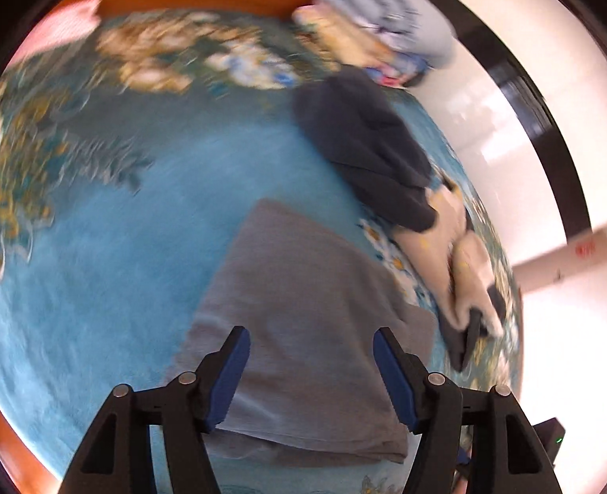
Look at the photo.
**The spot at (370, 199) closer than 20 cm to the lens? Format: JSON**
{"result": false}

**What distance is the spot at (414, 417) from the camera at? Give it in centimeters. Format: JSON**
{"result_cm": 5.7}

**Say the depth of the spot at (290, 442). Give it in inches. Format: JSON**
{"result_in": 6.5}

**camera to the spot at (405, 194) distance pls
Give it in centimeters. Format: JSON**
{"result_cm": 37.7}

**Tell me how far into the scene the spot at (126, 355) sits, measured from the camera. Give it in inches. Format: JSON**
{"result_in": 5.7}

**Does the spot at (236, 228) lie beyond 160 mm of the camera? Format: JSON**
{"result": true}

